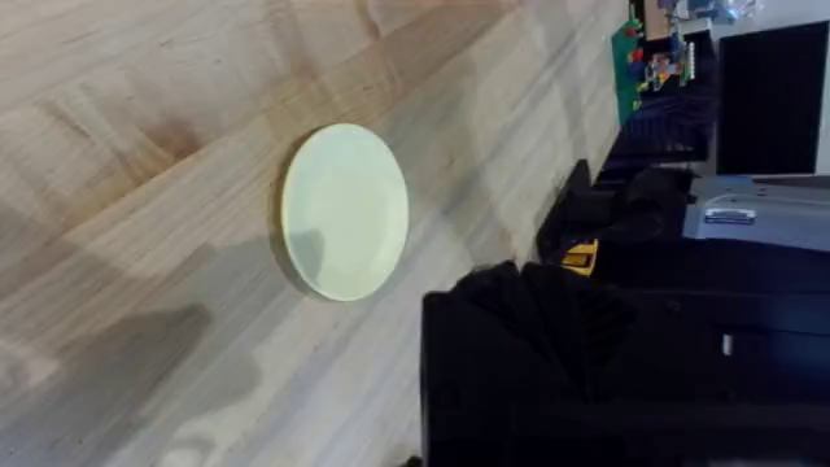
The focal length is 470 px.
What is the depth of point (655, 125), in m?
1.607
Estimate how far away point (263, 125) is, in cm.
26.4
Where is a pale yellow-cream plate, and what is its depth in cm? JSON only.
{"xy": [345, 212], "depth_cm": 31.0}
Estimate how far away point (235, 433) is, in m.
0.256
